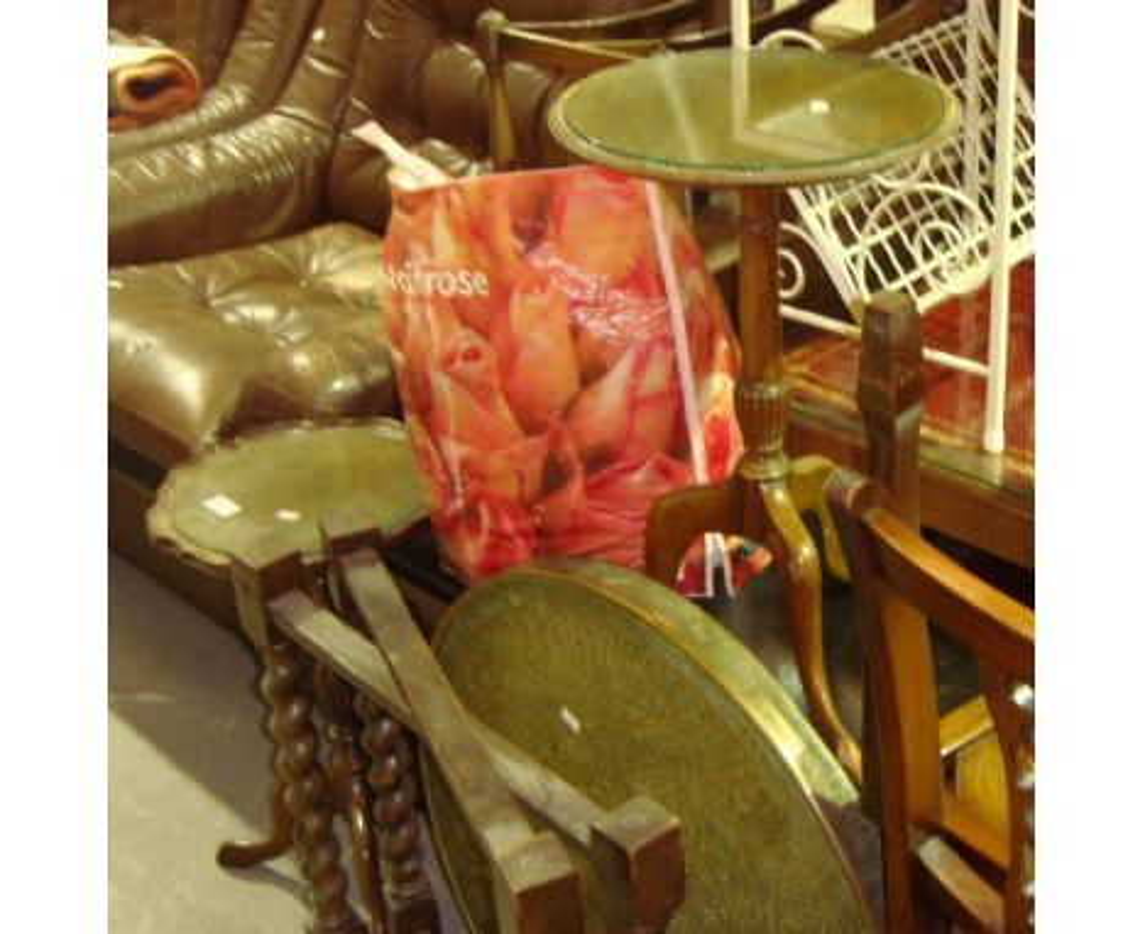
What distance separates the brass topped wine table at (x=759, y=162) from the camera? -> roughly 6.0 ft
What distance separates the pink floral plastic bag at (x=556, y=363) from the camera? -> roughly 7.0 ft
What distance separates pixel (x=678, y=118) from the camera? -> roughly 6.4 ft
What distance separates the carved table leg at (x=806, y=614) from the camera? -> roughly 6.9 ft
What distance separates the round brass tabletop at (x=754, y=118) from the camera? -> roughly 6.4 ft
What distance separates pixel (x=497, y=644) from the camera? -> roughly 6.6 ft
